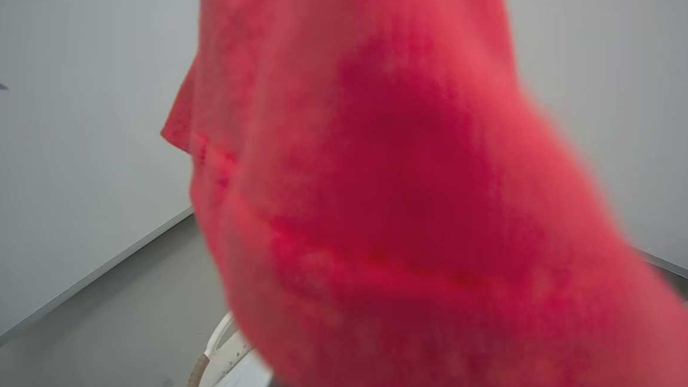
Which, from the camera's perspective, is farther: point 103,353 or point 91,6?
point 103,353

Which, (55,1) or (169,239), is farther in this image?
(169,239)

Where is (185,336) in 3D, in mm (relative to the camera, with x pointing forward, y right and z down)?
(505, -271, 245)

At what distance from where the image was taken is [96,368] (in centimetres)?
46.4

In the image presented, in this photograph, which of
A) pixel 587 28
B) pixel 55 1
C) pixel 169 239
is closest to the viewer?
pixel 55 1

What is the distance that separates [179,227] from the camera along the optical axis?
0.677 meters

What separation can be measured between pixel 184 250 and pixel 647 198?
89.1 centimetres

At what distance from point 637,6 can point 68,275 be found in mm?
950

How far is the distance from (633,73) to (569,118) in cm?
10.3

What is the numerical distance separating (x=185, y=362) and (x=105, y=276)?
26.9cm

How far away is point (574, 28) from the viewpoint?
1.330ft

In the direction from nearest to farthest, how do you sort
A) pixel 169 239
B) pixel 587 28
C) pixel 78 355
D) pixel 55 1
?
pixel 55 1 → pixel 587 28 → pixel 78 355 → pixel 169 239

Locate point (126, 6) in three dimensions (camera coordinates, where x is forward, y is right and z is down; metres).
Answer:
(0.391, -0.302, -0.259)

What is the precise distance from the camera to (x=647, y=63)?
1.239 ft

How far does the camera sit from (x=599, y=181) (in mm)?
498

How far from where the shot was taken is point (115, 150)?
463 millimetres

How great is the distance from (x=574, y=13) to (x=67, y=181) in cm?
78.7

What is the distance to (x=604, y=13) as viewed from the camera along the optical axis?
37.5 centimetres

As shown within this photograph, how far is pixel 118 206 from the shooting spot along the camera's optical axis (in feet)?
1.650

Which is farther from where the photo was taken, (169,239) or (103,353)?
(169,239)

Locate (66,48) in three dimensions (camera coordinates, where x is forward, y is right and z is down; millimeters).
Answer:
(358, -355, -185)

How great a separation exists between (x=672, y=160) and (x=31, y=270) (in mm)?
1009

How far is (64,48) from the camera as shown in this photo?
358 millimetres
